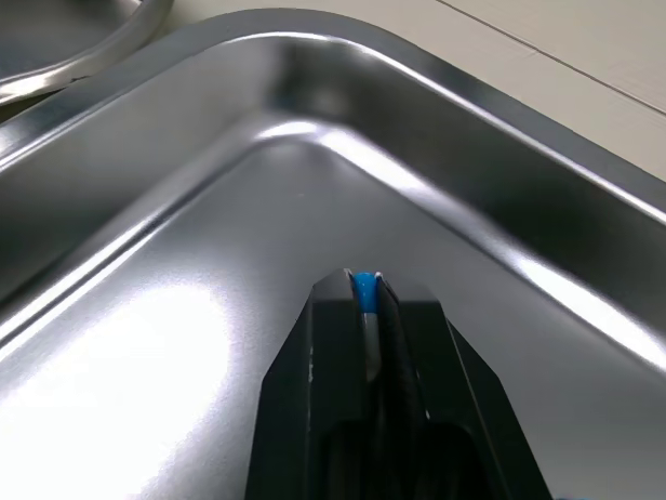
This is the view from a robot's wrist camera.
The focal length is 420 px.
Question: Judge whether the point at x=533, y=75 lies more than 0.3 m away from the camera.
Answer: no

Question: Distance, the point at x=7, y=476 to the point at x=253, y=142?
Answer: 0.094 m

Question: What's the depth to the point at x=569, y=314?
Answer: 0.110 m

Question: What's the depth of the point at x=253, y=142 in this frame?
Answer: 0.121 m

